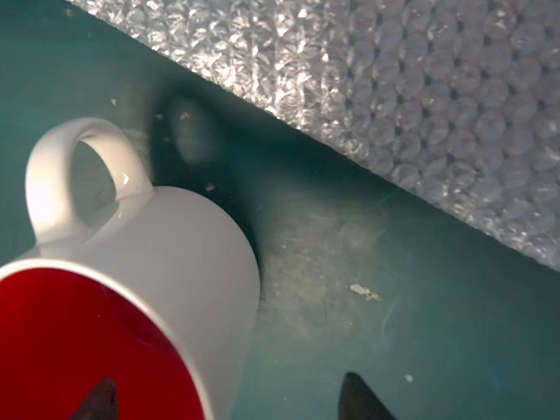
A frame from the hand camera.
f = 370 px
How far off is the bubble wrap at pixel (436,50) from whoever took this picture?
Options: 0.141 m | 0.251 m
0.141 m

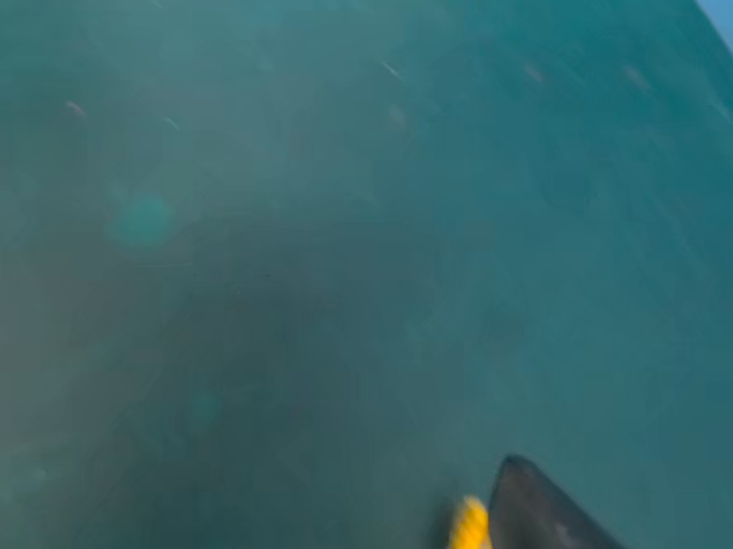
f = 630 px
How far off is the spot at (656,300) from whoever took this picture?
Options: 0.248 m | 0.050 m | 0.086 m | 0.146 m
0.248 m

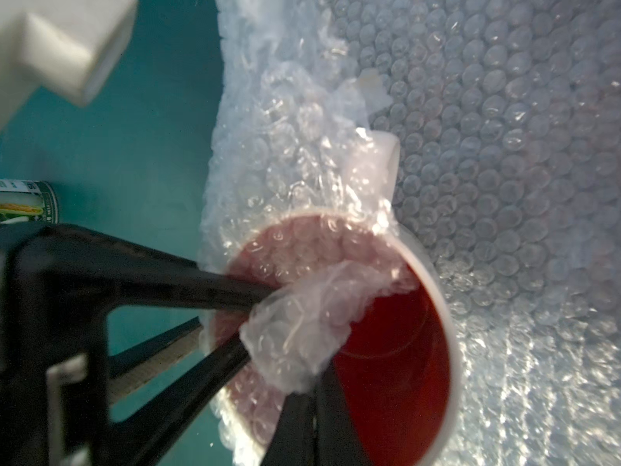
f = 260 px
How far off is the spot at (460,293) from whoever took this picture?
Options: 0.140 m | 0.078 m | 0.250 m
0.140 m

